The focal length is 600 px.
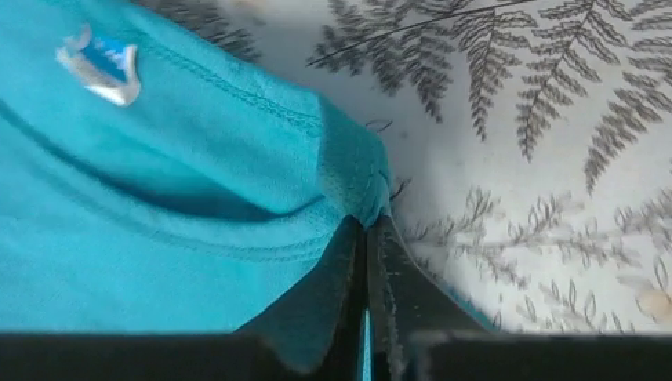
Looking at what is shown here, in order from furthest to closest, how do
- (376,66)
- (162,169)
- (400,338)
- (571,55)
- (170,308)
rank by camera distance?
(170,308), (162,169), (376,66), (571,55), (400,338)

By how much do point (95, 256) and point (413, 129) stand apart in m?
0.143

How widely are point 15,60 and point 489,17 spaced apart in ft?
0.525

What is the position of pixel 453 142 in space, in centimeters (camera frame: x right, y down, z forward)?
(3.2, -1.3, 16.2)

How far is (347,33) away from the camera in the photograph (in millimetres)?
158

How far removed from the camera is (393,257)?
111mm

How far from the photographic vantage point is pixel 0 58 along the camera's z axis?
8.22 inches

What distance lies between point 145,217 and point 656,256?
16.5cm

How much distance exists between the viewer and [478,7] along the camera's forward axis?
0.460 feet

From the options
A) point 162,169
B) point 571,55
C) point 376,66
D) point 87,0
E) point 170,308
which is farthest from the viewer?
point 170,308

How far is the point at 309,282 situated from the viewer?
0.100m

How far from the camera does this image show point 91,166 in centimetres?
21.8

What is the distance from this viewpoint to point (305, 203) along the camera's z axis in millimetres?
186

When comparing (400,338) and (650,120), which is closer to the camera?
(400,338)

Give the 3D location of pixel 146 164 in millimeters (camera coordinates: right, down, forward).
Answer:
(-64, -9, 208)

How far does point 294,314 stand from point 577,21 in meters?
0.095

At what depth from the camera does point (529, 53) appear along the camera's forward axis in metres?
0.141

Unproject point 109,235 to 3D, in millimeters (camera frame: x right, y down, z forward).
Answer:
(-85, 16, 231)

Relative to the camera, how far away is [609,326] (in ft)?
0.564

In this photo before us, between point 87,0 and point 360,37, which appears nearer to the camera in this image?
point 360,37

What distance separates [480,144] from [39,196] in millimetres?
169

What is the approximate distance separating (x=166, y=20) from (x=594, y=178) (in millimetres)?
128

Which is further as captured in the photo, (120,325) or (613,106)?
(120,325)
